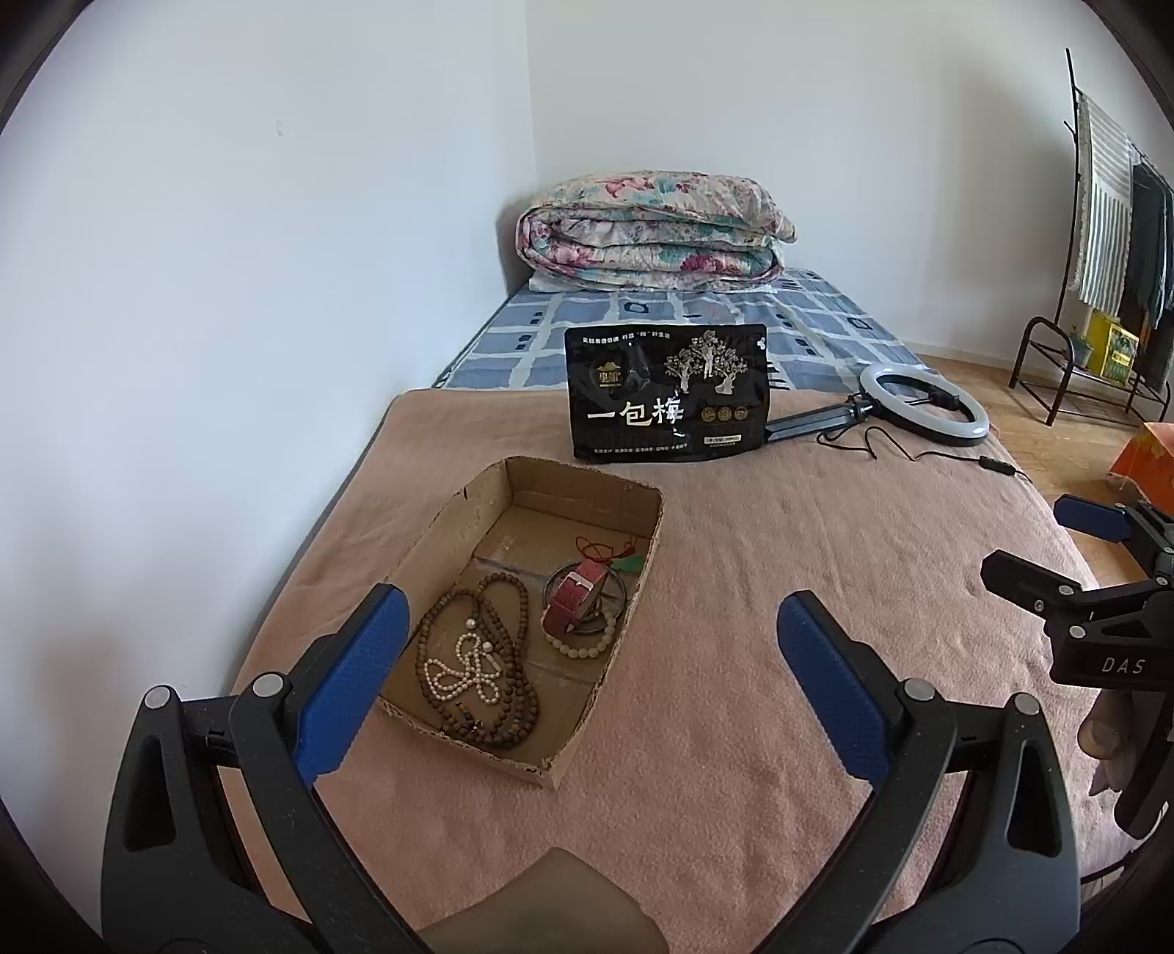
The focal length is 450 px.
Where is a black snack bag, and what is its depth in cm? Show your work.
Pixel: (668, 392)
Opposite edges: (666, 324), (668, 463)
Apparent size = √((668 - 666)² + (463 - 324)²) = 139 px
Real size ≈ 16.1 cm
Distance from the camera = focal length × real size / apparent size = 450 × 16.1 / 139 = 52.1 cm
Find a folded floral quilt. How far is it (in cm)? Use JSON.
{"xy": [654, 227], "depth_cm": 106.3}
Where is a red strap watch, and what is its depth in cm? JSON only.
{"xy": [577, 598], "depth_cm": 30.8}
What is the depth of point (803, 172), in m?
1.270
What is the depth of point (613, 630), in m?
0.338
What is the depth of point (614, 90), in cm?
117.8
